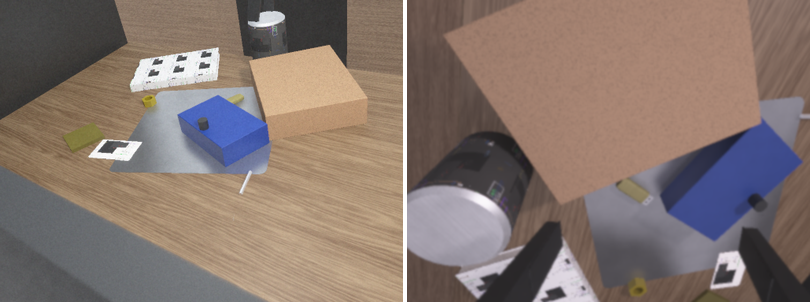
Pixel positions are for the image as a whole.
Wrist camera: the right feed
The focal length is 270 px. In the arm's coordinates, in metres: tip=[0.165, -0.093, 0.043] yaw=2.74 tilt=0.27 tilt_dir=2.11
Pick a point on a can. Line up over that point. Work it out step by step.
Can: at (466, 202)
Going straight down, the gripper lands at: (626, 153)
Gap right in the picture: about -0.116 m
Gap up in the picture: about 0.001 m
Picture right, in the arm's axes = (cos(yaw), sin(yaw)) = (cos(2.74), sin(2.74)) = (-0.920, 0.391)
Picture up, in the arm's axes = (-sin(yaw), cos(yaw)) = (-0.391, -0.920)
Move = gap right * picture right + gap up * picture up = -0.116 * (-0.920, 0.391) + 0.001 * (-0.391, -0.920) = (0.106, -0.046) m
Goal = tip + move = (0.165, -0.093) + (0.106, -0.046) = (0.271, -0.139) m
Length of the move = sqrt(0.106^2 + (-0.046)^2) = 0.116 m
Already lined up (within 0.02 m)? 0.116 >= 0.02, so no
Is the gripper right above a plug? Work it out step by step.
Plug: at (634, 190)
Going straight down, the gripper lands at: (626, 153)
Gap right in the picture: about 0.014 m
Gap up in the picture: about -0.068 m
Picture right, in the arm's axes = (cos(yaw), sin(yaw)) = (cos(2.74), sin(2.74)) = (-0.920, 0.391)
Picture up, in the arm's axes = (-sin(yaw), cos(yaw)) = (-0.391, -0.920)
Move = gap right * picture right + gap up * picture up = 0.014 * (-0.920, 0.391) + (-0.068) * (-0.391, -0.920) = (0.014, 0.068) m
Goal = tip + move = (0.165, -0.093) + (0.014, 0.068) = (0.179, -0.025) m
Length of the move = sqrt(0.014^2 + 0.068^2) = 0.069 m
Lined up (within 0.02 m)? 0.069 >= 0.02, so no
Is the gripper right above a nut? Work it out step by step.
Nut: at (638, 290)
Going straight down, the gripper lands at: (626, 153)
Gap right in the picture: about 0.018 m
Gap up in the picture: about -0.257 m
Picture right, in the arm's axes = (cos(yaw), sin(yaw)) = (cos(2.74), sin(2.74)) = (-0.920, 0.391)
Picture up, in the arm's axes = (-sin(yaw), cos(yaw)) = (-0.391, -0.920)
Move = gap right * picture right + gap up * picture up = 0.018 * (-0.920, 0.391) + (-0.257) * (-0.391, -0.920) = (0.084, 0.243) m
Goal = tip + move = (0.165, -0.093) + (0.084, 0.243) = (0.249, 0.150) m
Length of the move = sqrt(0.084^2 + 0.243^2) = 0.257 m
Lined up (within 0.02 m)? 0.257 >= 0.02, so no
